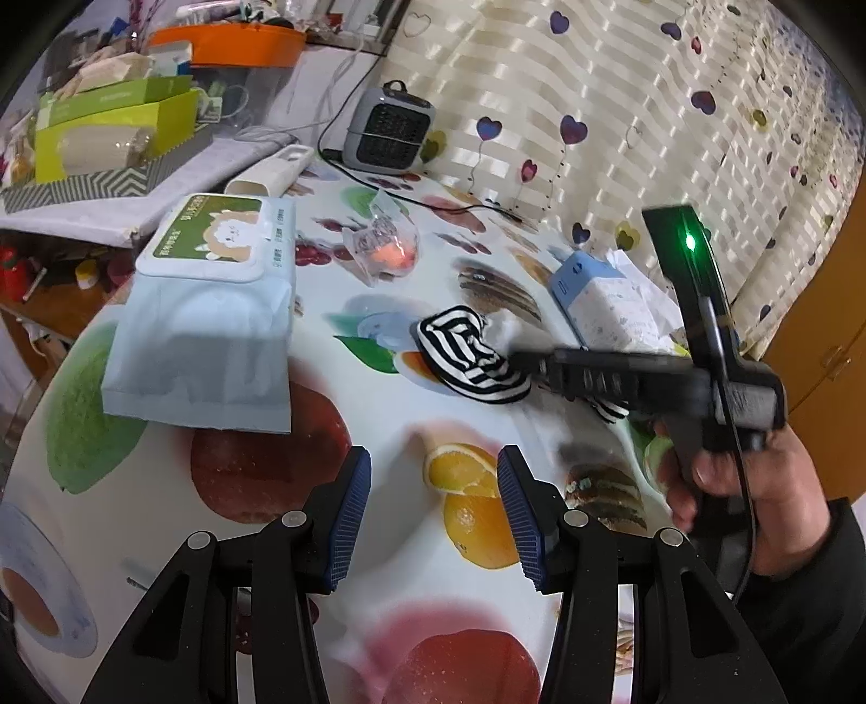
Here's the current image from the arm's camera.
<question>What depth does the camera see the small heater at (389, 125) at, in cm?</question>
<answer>37.2 cm.</answer>
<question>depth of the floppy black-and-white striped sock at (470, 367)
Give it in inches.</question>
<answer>That's 8.5 in.</answer>
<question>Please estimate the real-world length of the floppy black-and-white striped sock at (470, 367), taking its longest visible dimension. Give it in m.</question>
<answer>0.076 m end to end.</answer>
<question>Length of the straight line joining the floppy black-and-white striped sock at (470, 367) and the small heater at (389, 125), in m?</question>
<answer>My estimate is 0.380 m.</answer>
